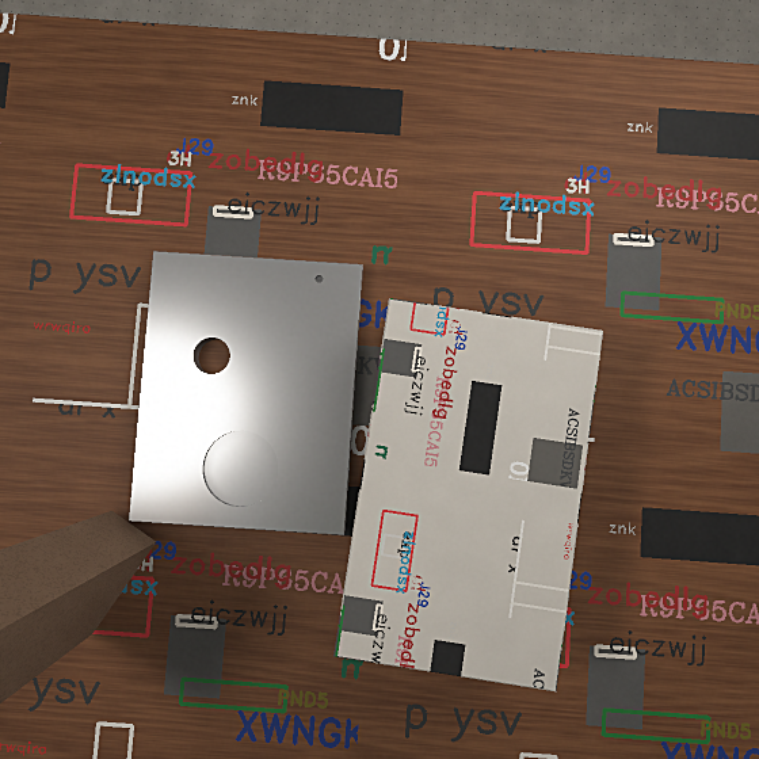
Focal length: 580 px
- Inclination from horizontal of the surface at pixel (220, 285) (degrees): 0
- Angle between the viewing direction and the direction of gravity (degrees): 4
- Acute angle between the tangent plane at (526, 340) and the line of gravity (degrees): 90
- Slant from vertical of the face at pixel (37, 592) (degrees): 0
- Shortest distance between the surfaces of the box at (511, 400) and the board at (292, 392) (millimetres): 6
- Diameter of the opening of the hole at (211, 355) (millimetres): 23
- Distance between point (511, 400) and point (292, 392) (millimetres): 137
